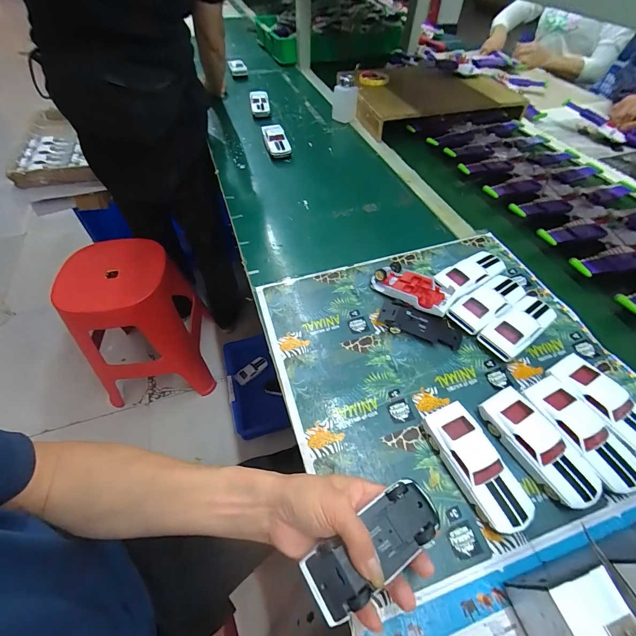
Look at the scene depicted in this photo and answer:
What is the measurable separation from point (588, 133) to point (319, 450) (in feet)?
3.48

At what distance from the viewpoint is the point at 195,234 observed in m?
1.22

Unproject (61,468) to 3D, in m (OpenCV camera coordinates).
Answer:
(-0.249, 0.146, 0.312)

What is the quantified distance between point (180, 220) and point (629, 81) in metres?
1.43

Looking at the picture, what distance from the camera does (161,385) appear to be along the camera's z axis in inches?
49.68

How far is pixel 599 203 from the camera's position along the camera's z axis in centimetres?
62.5

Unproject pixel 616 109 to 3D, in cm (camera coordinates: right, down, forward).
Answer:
(77.4, -54.1, 83.5)

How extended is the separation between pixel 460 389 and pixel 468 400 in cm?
1.6

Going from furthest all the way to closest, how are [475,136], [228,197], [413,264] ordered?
[475,136], [228,197], [413,264]

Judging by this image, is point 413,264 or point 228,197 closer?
point 413,264

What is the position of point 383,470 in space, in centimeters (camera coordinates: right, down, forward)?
(7.4, 17.4, 36.8)

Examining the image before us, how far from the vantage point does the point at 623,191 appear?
0.65 m

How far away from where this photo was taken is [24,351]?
1.51 m

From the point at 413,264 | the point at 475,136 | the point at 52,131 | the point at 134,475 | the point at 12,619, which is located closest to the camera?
the point at 12,619

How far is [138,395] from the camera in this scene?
1.22 m

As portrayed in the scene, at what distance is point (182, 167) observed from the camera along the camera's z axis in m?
0.91

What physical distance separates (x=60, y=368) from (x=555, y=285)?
197.1 cm

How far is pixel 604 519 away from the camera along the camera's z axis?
336mm

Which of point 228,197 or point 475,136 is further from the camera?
point 475,136

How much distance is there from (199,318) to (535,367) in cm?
124.5

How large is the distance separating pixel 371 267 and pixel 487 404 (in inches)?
11.19

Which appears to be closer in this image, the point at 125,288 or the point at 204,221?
the point at 125,288

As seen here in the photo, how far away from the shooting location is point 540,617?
25.5cm
